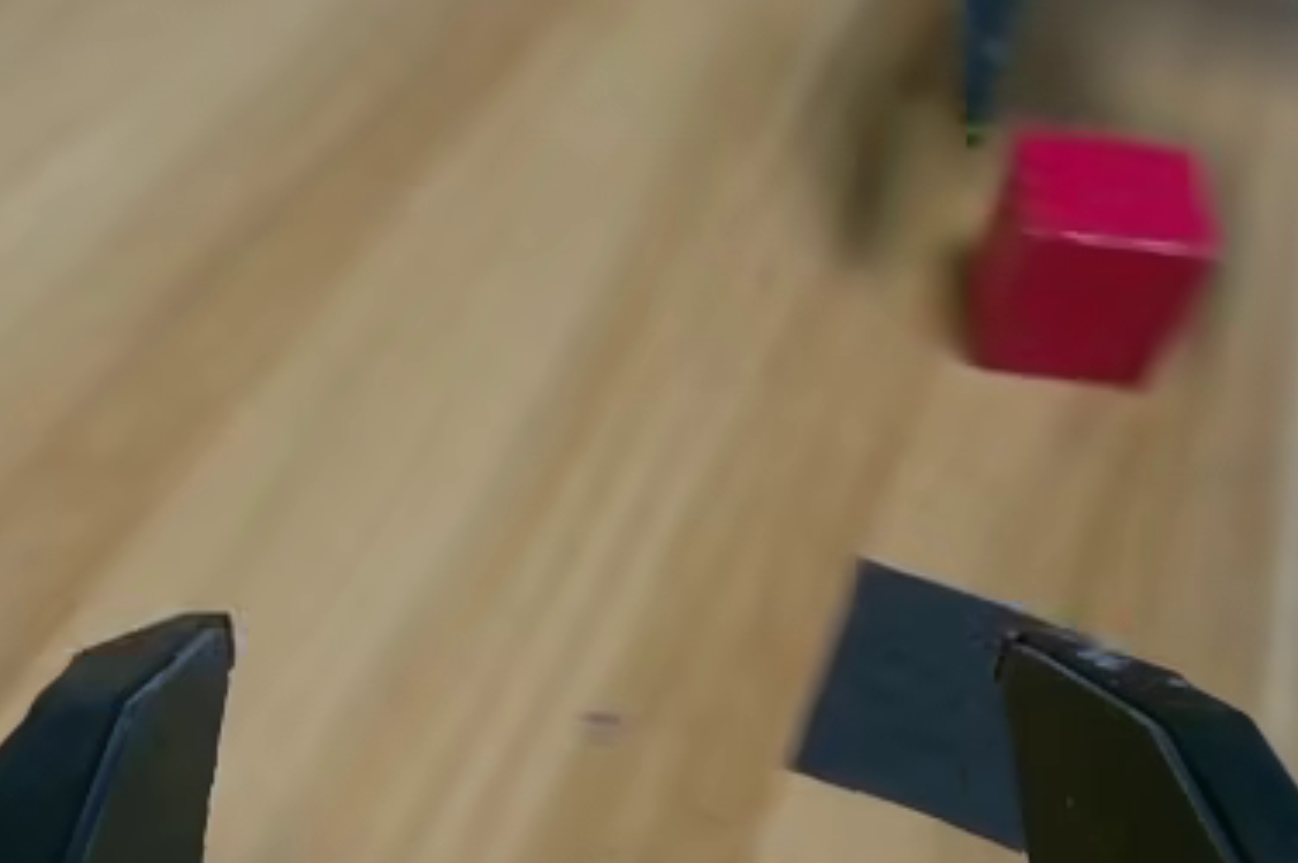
The physical width of the red block at pixel 1096,257 comes out to 4.8 centimeters.
Measured from the camera, the red block at pixel 1096,257 is 29.3 centimeters away.
